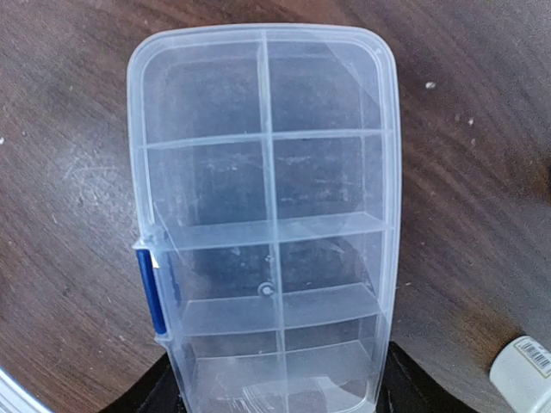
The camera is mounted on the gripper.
Checking pixel (x=475, y=380) against pixel (x=176, y=108), the farther from the camera turns out to be pixel (x=475, y=380).
The 3D distance between pixel (x=408, y=263) and the blue latch @ (x=151, y=292) comes to 8.7 centimetres.
The estimated depth of the blue latch @ (x=151, y=292) from the camera is 6.5 centimetres.
The range from the camera to pixel (x=164, y=369) is 7.1 centimetres.
The scene depth at pixel (x=122, y=262) is 9.9 centimetres.
The camera sees pixel (x=86, y=306) at a depth of 10.3 centimetres.
Along the camera's viewing axis, pixel (x=375, y=134) is 7.8 centimetres out.
